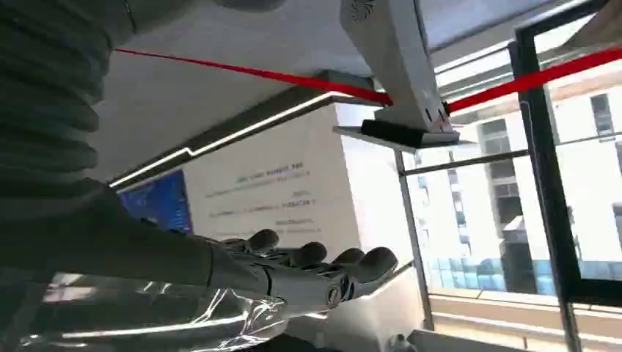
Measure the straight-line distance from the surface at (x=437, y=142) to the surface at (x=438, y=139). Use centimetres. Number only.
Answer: 1.6
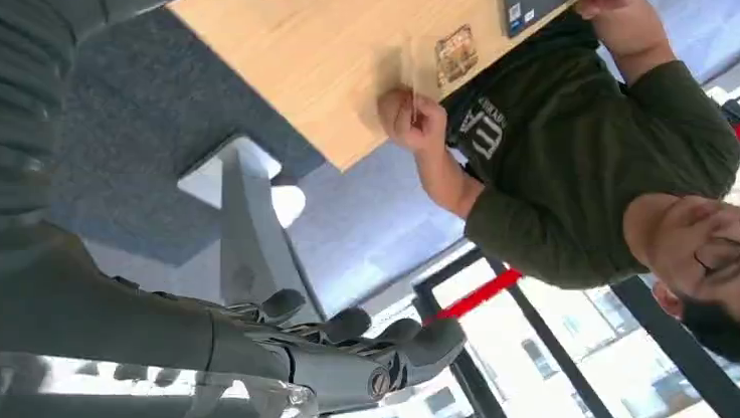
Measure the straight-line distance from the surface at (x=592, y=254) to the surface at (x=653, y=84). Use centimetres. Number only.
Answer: 31.9
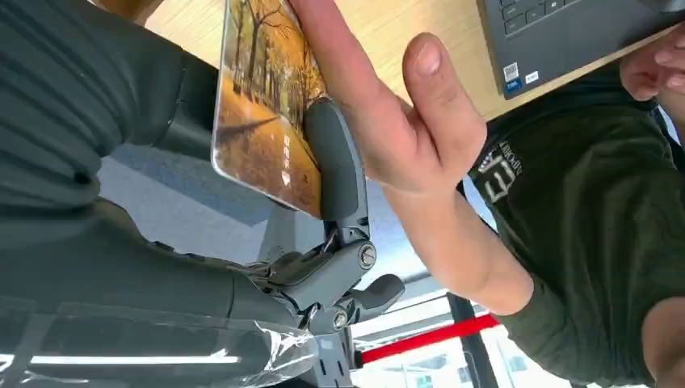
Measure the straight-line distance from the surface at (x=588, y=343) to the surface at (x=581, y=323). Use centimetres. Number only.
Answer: 3.0
